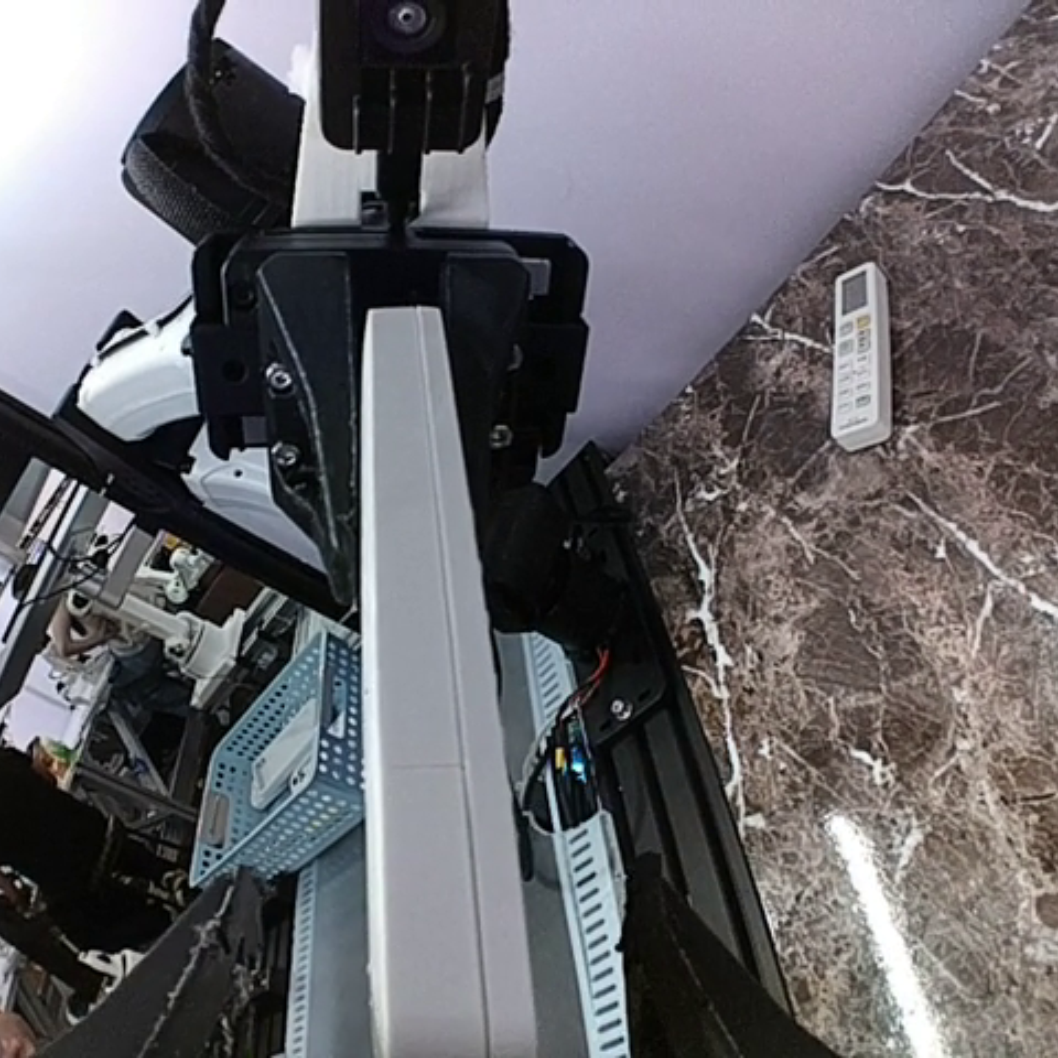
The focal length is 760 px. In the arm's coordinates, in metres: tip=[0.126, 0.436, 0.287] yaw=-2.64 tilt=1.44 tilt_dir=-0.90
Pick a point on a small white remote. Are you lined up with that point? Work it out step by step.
Small white remote: at (862, 402)
Spot straight below the gripper: (997, 1005)
Error right in the picture ≈ 0.087 m, after correcting for the viewing angle (in raw pixels, the point is left of the landing spot)
Error up in the picture ≈ 0.327 m
Picture right, in the arm's axes = (cos(yaw), sin(yaw)) = (cos(-2.64), sin(-2.64)) = (-0.877, -0.481)
Picture up, in the arm's axes = (-sin(yaw), cos(yaw)) = (0.481, -0.877)
Move = error right · picture right + error up · picture up = 0.087 · (-0.877, -0.481) + 0.327 · (0.481, -0.877) = (0.081, -0.329) m
Target = tip + move = (0.126, 0.436) + (0.081, -0.329) = (0.207, 0.107) m
Length of the move = √(0.081² + (-0.329)²) = 0.339 m
Lined up (within 0.02 m)? 0.339 ≥ 0.02, so no
